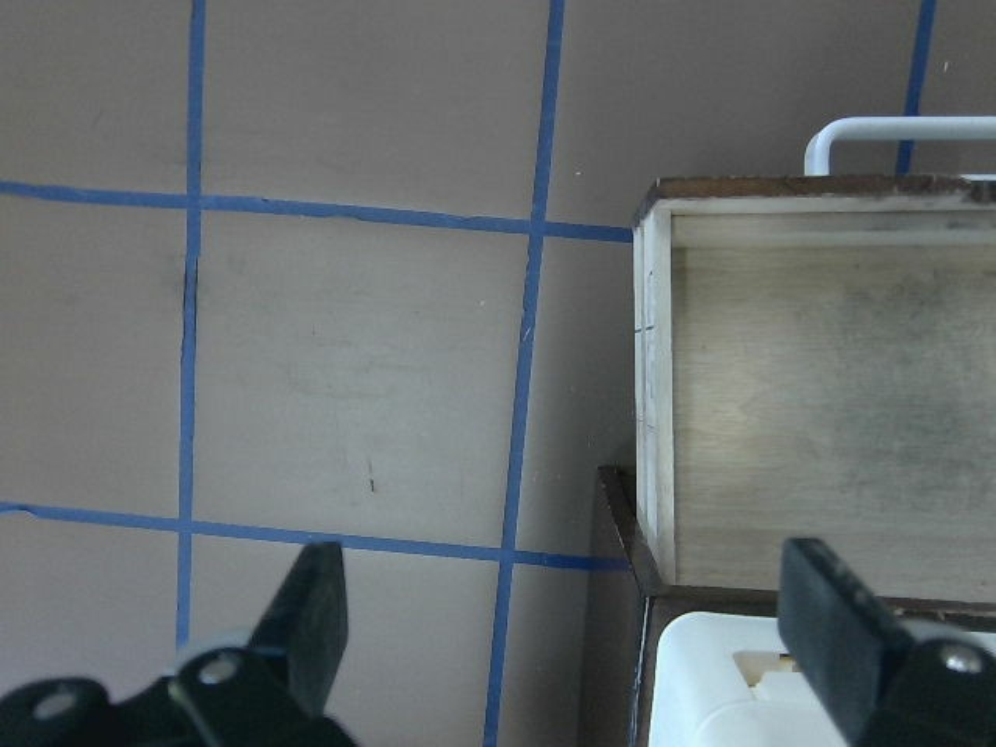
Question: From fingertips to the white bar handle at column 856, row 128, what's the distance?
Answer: 292 millimetres.

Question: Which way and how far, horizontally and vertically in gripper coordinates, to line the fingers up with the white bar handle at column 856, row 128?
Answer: 151 millimetres to the right / 114 millimetres up.

